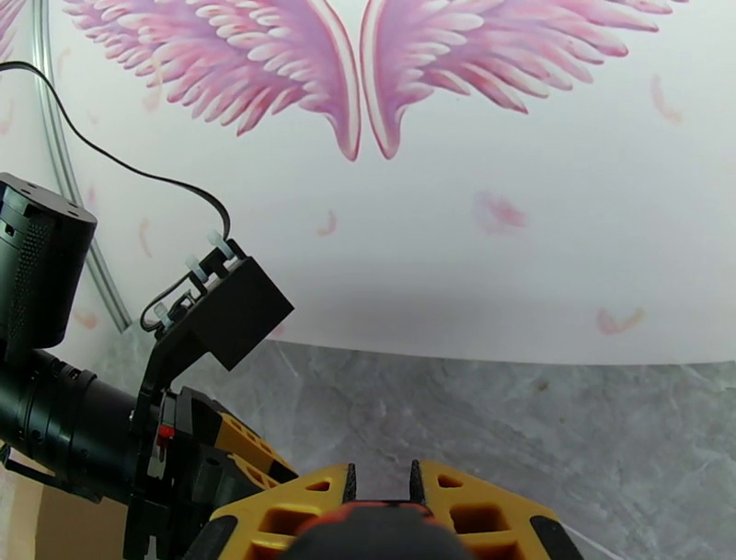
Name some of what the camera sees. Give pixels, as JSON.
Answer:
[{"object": "red utility knife", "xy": [383, 526]}]

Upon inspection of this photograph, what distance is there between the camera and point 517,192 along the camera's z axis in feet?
1.216

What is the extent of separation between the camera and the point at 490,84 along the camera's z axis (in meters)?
0.321

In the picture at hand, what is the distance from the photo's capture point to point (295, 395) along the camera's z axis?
1.574ft

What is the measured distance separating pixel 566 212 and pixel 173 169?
19.75 inches

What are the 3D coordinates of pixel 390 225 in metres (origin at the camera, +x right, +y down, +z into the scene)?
(0.012, -0.062, 0.430)

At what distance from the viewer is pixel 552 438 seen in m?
0.369

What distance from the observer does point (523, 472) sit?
34.1cm

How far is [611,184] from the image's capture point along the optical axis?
0.333 meters

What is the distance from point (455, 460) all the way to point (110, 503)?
376 mm

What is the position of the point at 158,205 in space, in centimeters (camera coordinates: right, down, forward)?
(-33.7, -11.5, 51.2)

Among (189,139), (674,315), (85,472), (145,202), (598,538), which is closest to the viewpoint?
(85,472)

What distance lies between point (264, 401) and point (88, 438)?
372 millimetres

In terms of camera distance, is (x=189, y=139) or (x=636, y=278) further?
(x=189, y=139)

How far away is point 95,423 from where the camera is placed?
0.121 m

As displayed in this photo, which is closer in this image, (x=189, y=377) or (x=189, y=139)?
(x=189, y=139)

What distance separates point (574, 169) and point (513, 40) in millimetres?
141

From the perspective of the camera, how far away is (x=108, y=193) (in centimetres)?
53.1
